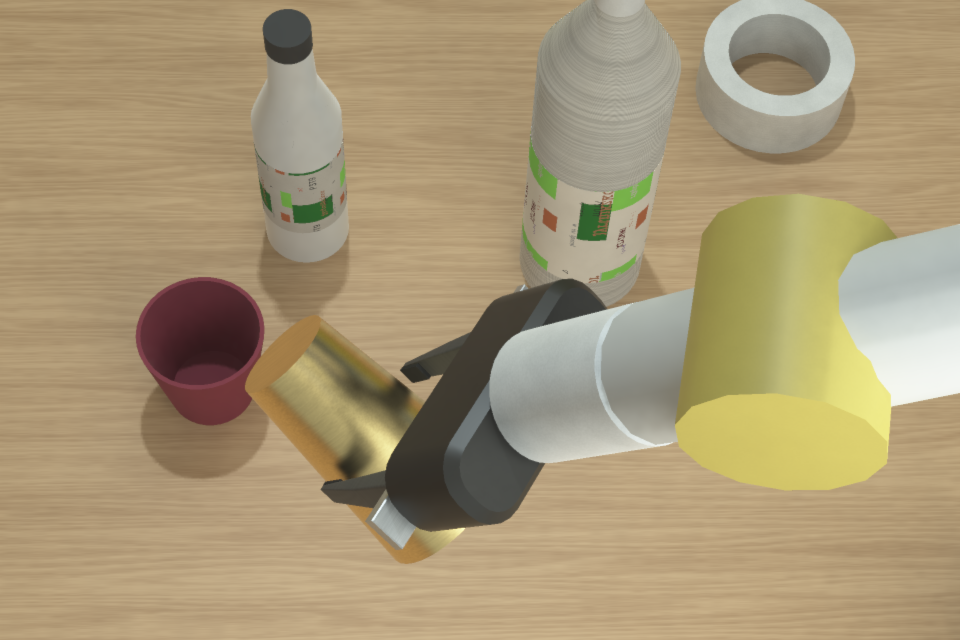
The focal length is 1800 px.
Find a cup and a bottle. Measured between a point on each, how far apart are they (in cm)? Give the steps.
Cup: at (202, 346), depth: about 124.9 cm
Bottle: at (299, 146), depth: about 117.2 cm
Difference in the image plane: about 15.1 cm
Depth difference = 124.9 - 117.2 = 7.7 cm
Total distance = sqrt(difference in the image plane^2 + depth difference^2) = sqrt(15.1^2 + 7.7^2) = 16.9 cm
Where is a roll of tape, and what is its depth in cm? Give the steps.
Position in the image: (759, 109)
Edges: (701, 56), (846, 92)
Apparent size = sqrt((846 - 701)^2 + (92 - 56)^2) = 149 px
Actual size: about 11.0 cm
Distance = focal length * actual size / apparent size = 1800 * 11.0 / 149 = 132.9 cm
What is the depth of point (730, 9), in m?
1.358
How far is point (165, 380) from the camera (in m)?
1.158
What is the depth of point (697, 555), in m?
1.195
